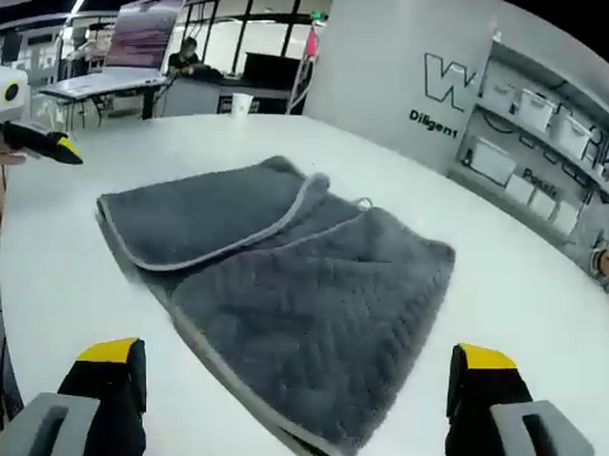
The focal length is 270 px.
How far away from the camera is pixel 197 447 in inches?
4.45

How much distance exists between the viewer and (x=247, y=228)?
0.311 metres

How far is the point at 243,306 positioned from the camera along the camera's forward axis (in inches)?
8.27

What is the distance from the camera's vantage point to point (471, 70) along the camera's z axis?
6.161 feet

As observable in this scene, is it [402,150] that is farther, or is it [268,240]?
[402,150]

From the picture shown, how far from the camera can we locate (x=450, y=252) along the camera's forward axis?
355 mm

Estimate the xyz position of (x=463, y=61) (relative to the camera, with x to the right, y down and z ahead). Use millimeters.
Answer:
(1550, -1574, 1884)

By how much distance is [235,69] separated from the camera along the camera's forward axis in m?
4.003

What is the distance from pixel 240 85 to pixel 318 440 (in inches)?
103.91

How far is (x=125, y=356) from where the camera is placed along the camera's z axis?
0.249 feet

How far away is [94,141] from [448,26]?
2.926m

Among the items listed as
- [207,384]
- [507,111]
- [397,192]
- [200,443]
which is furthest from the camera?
[507,111]

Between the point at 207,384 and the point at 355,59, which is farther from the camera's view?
the point at 355,59

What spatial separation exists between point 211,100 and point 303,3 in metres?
2.484

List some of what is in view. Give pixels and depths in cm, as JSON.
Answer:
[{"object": "towel", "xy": [275, 290], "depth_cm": 23.5}]

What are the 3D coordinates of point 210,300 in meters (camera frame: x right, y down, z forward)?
(-0.076, 0.060, 0.206)

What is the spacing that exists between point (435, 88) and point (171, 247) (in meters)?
2.745

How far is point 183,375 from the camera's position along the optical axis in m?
0.153
